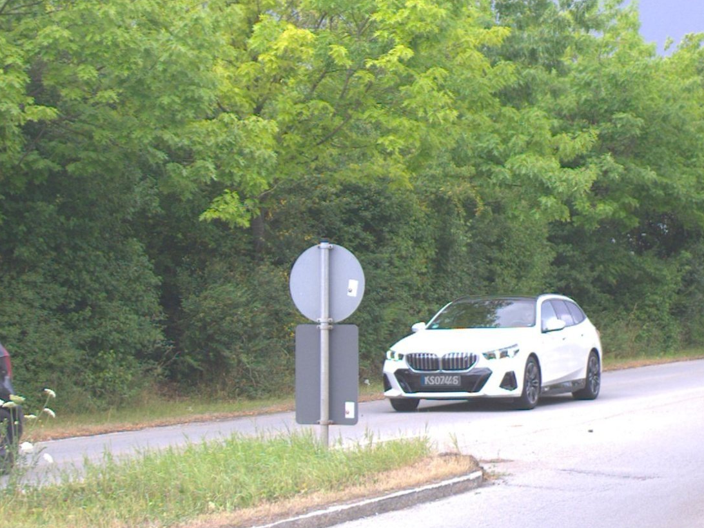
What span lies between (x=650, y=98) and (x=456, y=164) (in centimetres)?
1197

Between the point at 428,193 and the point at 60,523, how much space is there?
1073 inches

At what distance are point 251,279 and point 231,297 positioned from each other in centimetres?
50

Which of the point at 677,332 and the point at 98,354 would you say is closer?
the point at 98,354

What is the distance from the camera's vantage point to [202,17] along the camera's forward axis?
2808 centimetres

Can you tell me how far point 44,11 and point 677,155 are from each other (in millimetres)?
26760

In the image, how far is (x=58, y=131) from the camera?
94.2 ft

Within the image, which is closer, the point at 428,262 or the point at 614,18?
the point at 428,262

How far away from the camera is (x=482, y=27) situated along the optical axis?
35.4 m

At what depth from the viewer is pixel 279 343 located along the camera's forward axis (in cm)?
3281

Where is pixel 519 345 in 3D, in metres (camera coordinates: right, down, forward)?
(2.14, 1.04, 28.16)

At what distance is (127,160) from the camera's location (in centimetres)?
2743

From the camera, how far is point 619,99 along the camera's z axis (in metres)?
51.2

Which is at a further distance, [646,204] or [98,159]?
[646,204]

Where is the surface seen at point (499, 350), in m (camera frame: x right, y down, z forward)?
(1.88, 1.09, 28.06)

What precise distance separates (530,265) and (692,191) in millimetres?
8068

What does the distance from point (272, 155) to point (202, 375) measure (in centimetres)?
586

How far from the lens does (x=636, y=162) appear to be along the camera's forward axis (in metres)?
50.2

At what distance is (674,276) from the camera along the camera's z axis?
54.2 m

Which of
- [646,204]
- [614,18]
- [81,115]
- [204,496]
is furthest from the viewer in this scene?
[646,204]

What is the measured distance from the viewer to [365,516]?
1365 centimetres

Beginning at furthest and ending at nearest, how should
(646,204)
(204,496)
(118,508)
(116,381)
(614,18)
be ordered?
(646,204), (614,18), (116,381), (204,496), (118,508)

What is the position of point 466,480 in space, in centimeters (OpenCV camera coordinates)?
(80, 151, 1550)
